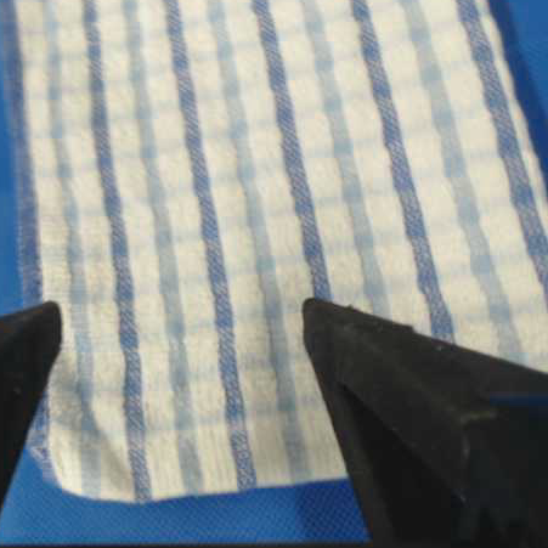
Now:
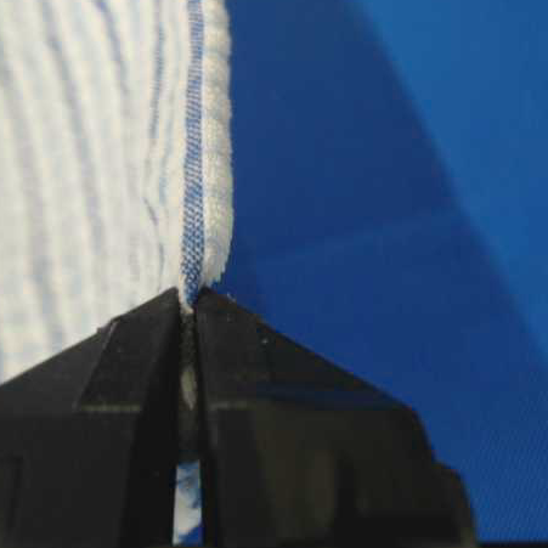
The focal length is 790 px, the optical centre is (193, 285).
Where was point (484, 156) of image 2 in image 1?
out of view
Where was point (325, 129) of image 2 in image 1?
out of view
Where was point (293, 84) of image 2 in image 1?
out of view
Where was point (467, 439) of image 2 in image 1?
out of view
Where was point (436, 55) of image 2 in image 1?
out of view
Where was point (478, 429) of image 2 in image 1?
out of view
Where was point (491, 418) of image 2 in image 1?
out of view
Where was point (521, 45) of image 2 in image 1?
out of view
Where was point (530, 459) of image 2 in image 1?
out of view
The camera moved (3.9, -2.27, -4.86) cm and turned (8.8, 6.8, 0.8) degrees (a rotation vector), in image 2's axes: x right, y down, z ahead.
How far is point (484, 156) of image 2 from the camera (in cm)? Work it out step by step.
Same point in image 1: out of view, so can't triangulate
Depth by eye ≈ 27.1 cm
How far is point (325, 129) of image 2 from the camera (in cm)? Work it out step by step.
Same point in image 1: out of view, so can't triangulate
Depth by eye ≈ 28.6 cm
